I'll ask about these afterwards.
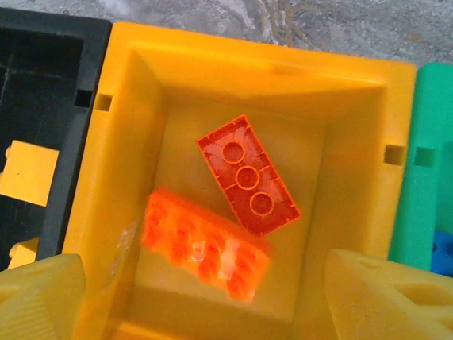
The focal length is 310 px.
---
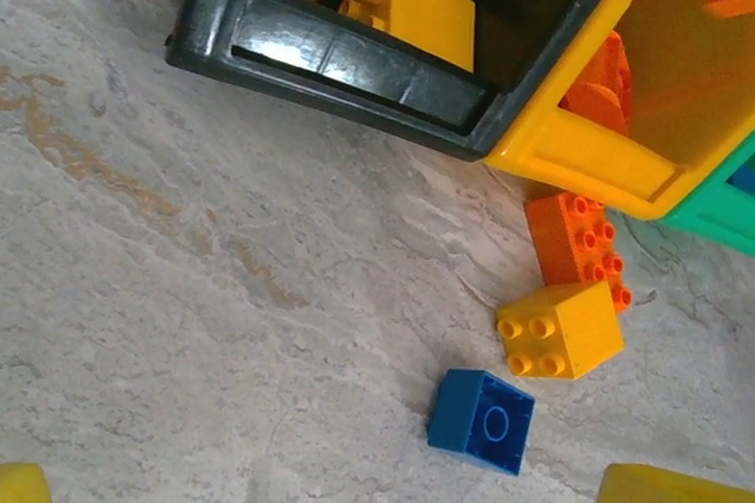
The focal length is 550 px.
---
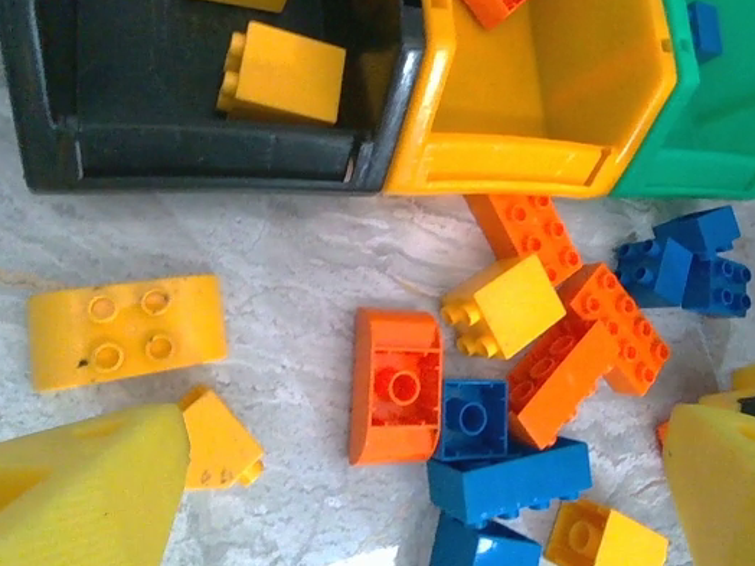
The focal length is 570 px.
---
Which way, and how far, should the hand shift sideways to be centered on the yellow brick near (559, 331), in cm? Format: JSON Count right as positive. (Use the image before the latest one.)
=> {"right_cm": 9.5}
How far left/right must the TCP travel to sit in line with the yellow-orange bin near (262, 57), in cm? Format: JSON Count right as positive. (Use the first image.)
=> {"right_cm": 2.3}
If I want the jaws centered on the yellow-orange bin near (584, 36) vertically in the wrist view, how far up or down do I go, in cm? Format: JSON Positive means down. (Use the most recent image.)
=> {"down_cm": -3.5}
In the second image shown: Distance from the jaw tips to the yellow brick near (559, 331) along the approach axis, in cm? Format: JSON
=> {"estimate_cm": 12.2}
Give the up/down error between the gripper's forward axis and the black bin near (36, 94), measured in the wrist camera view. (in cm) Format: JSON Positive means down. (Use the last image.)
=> {"down_cm": -3.7}
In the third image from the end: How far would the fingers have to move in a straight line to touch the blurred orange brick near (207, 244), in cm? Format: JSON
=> {"estimate_cm": 5.4}
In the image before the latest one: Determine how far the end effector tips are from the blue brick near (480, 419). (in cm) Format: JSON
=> {"estimate_cm": 12.8}
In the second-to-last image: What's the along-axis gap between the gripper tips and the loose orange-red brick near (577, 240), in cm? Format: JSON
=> {"estimate_cm": 16.4}
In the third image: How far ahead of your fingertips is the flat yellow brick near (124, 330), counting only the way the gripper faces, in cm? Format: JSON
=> {"estimate_cm": 8.4}
